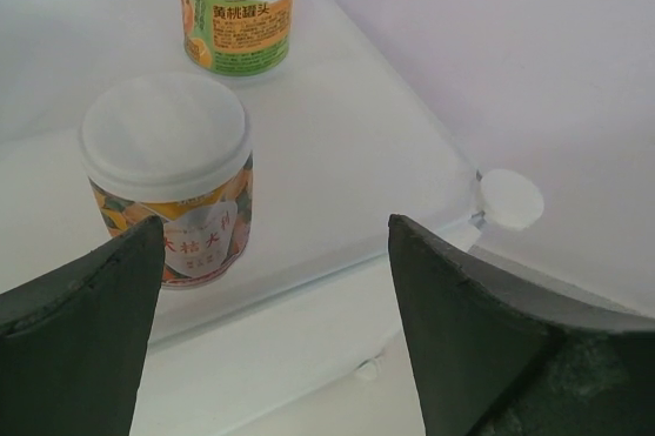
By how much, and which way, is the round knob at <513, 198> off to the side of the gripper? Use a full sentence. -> I need to move sideways to line up with the round knob at <513, 198>, and the move is 0.130 metres right.
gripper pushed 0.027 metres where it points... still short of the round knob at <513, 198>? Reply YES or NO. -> YES
